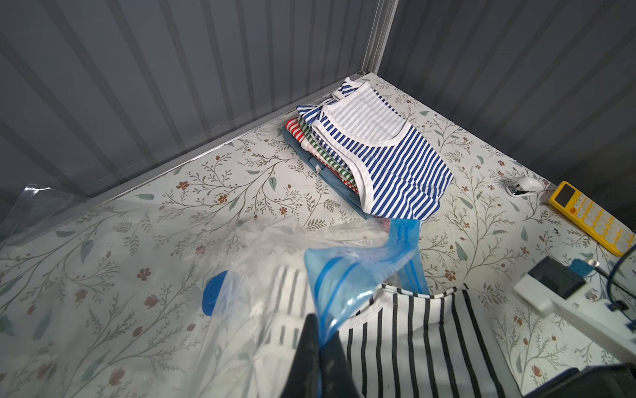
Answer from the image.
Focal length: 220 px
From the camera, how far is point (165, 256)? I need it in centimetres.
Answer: 32.0 cm.
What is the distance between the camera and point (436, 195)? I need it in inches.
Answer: 15.0 in.
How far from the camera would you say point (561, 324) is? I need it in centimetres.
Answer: 33.1 cm.
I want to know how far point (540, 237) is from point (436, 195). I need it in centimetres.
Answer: 22.5 cm.
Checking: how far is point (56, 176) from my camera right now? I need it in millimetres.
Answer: 329 mm.
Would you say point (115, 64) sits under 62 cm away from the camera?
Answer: Yes.
